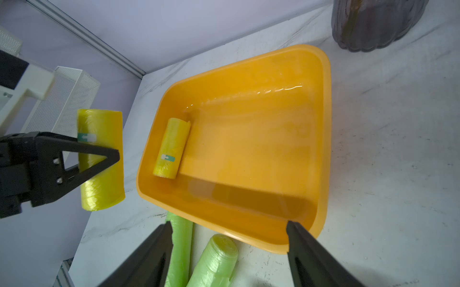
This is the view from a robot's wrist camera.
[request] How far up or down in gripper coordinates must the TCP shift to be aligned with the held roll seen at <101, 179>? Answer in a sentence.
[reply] Move 58 millimeters down.
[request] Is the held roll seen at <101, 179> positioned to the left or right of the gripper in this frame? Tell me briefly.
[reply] Hmm, left.
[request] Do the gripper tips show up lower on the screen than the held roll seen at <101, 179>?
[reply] Yes.
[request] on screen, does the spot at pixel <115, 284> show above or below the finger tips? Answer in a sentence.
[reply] The spot at pixel <115, 284> appears below the finger tips in the image.
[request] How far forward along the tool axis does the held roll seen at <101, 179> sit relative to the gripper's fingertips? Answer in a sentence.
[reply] I'd say 115 millimeters.
